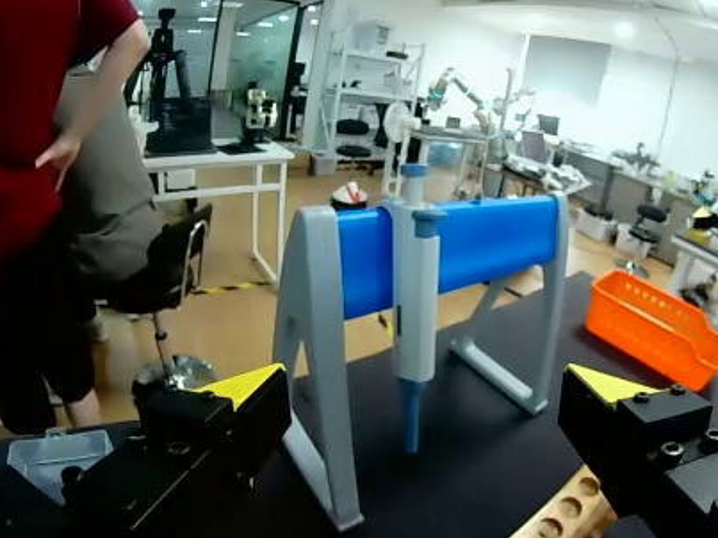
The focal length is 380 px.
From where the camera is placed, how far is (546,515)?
0.735 feet

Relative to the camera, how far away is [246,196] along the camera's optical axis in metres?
3.28

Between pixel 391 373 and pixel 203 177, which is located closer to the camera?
pixel 391 373

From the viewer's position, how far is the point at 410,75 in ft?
15.11

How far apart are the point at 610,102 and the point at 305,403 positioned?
573.8 cm

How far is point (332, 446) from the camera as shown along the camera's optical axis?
258 millimetres

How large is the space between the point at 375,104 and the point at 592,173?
319.4 cm

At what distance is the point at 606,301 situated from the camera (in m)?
0.55

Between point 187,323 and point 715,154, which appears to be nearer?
point 187,323

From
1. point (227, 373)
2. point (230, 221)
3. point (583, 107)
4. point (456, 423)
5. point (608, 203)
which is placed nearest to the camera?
point (456, 423)

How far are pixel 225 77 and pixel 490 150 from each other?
411.4cm

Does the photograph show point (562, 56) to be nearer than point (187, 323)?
No

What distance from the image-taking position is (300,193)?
11.580ft

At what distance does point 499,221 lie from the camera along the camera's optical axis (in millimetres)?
309

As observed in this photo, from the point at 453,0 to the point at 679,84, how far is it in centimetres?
334.3

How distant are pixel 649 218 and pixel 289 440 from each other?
351.6 centimetres

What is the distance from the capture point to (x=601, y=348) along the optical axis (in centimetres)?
55.3

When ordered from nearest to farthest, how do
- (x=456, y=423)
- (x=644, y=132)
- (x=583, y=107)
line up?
(x=456, y=423)
(x=644, y=132)
(x=583, y=107)

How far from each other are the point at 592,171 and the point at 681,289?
3164 millimetres

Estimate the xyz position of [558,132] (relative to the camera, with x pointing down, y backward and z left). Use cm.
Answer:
(-209.0, -497.6, -303.8)

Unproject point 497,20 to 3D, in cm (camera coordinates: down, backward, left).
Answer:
(-378.0, -456.3, -199.1)

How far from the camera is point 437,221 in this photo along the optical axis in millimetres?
229

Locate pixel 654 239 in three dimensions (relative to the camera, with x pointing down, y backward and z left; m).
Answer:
(-0.199, -2.522, -2.513)
